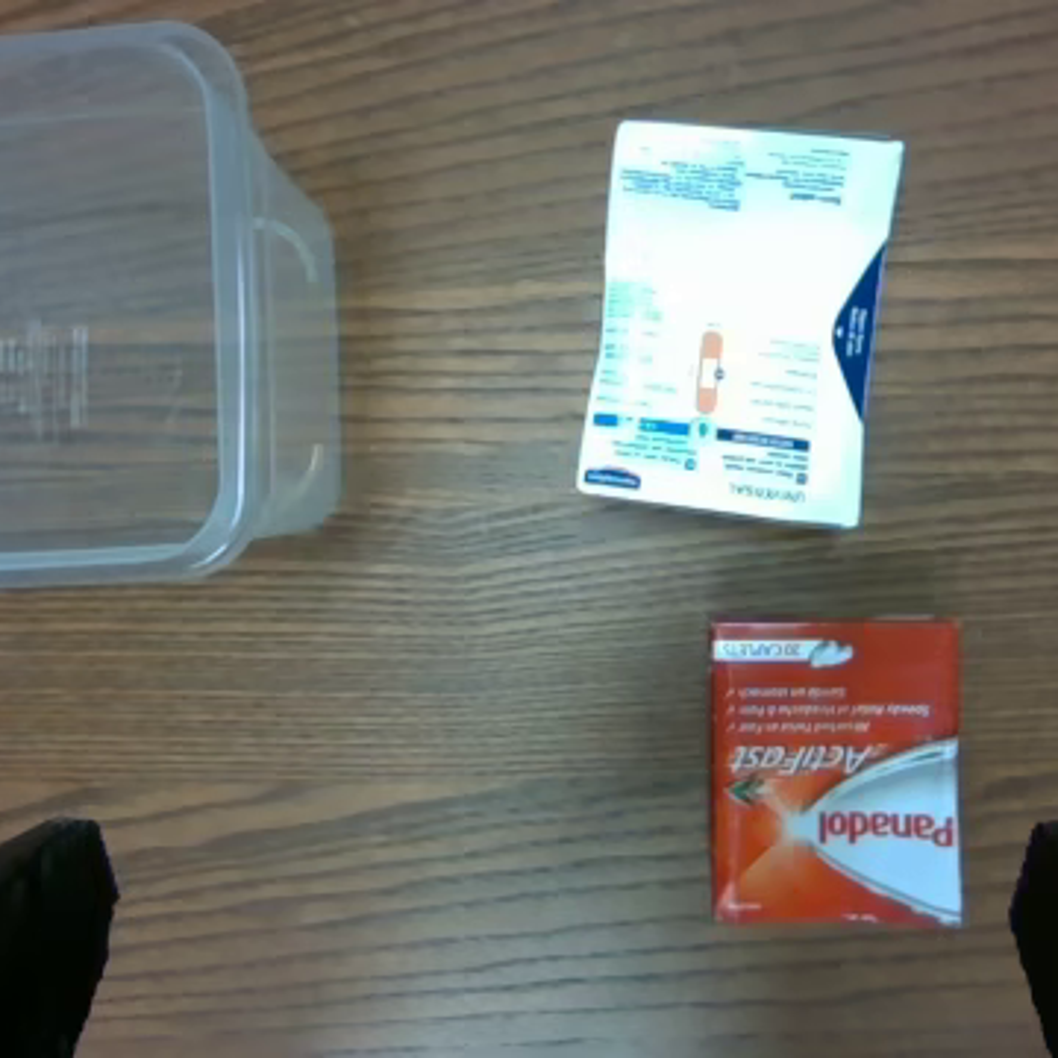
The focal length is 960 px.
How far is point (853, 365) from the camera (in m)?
0.267
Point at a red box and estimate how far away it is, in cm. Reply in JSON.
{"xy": [836, 689], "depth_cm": 27.3}
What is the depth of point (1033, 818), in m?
0.295
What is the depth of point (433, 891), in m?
0.319
